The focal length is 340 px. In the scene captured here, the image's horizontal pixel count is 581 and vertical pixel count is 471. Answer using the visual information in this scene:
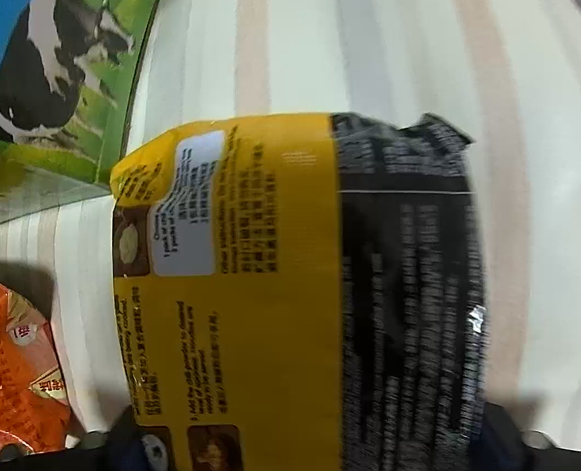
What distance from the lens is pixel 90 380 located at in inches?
5.33

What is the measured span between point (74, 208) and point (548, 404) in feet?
0.76

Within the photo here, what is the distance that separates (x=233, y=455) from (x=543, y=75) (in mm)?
184

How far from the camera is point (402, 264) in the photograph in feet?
0.22

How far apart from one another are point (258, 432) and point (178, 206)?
54mm

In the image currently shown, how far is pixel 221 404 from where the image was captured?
69mm

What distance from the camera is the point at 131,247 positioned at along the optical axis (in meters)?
0.07

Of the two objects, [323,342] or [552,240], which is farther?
[552,240]

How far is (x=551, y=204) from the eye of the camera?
10.2 cm

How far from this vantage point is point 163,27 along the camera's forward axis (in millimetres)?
143

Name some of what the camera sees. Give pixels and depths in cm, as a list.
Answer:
- large yellow-and-black packet [305, 321]: 6.8 cm

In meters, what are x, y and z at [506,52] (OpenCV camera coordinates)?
(0.093, -0.085, 0.112)

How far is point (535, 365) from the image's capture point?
96mm

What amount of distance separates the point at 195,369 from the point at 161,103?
0.382ft

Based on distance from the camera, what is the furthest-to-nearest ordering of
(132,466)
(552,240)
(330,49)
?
(330,49) → (552,240) → (132,466)

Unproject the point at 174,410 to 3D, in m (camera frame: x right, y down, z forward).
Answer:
(-0.028, 0.041, 0.069)

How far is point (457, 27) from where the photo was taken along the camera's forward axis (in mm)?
118

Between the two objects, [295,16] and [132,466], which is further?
[295,16]
